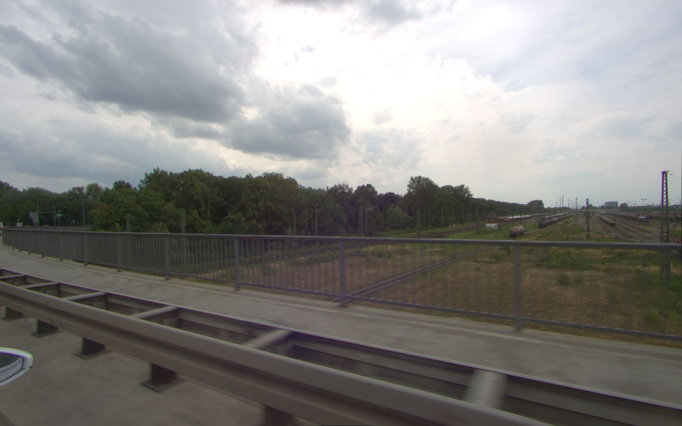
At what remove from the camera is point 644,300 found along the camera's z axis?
125ft

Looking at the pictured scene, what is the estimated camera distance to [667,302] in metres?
33.7

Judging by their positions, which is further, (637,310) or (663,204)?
(663,204)

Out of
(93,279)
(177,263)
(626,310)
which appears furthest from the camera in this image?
(626,310)

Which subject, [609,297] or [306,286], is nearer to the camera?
[609,297]

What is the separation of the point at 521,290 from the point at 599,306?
888cm

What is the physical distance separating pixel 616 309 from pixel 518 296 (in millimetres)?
9034

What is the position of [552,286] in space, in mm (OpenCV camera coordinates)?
(27699, 8502, 45815)

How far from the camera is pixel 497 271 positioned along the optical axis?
58.2 meters

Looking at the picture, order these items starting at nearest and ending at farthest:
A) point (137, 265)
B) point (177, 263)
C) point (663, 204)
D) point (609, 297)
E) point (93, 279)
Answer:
point (177, 263) → point (93, 279) → point (137, 265) → point (609, 297) → point (663, 204)

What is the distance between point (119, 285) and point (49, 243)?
8480 millimetres

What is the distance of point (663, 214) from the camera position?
43.5 m

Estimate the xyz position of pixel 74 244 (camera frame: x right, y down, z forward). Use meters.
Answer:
(-8.59, 0.76, 11.21)

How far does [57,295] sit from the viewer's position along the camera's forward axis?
448cm

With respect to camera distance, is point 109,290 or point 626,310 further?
point 626,310

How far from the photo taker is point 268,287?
160ft

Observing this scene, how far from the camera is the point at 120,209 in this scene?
79424 mm

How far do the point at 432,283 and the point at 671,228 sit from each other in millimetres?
29488

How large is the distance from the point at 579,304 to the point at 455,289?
13398mm

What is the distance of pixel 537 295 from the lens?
1614 inches

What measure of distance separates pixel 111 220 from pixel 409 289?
66.3m

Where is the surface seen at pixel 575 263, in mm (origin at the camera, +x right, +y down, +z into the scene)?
(39672, 7226, 58985)

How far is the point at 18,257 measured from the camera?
13.5 metres
